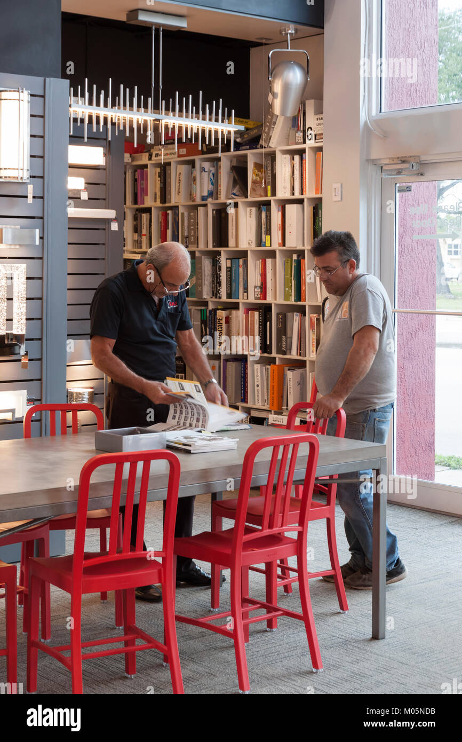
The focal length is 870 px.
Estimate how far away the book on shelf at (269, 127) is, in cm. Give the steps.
Opposite edges: (271, 110), (260, 146)
True size ≈ 29.1 cm
Apparent size = √((271 - 260)² + (146 - 110)²) = 38 px
Distance from the camera = focal length · true size / apparent size = 870 · 29.1 / 38 = 666.2 cm
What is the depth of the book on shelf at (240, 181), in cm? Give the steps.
Opposite edges: (239, 165), (239, 196)
True size ≈ 25.0 cm
Apparent size = 196 - 165 = 31 px
Distance from the camera = focal length · true size / apparent size = 870 · 25.0 / 31 = 701.6 cm
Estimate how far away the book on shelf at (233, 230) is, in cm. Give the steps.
Opposite edges: (233, 208), (233, 247)
True size ≈ 31.8 cm
Apparent size = 247 - 208 = 39 px
Distance from the camera = focal length · true size / apparent size = 870 · 31.8 / 39 = 709.4 cm
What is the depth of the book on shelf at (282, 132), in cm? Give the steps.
Opposite edges: (282, 116), (276, 147)
True size ≈ 24.3 cm
Apparent size = √((282 - 276)² + (147 - 116)²) = 32 px
Distance from the camera = focal length · true size / apparent size = 870 · 24.3 / 32 = 660.7 cm
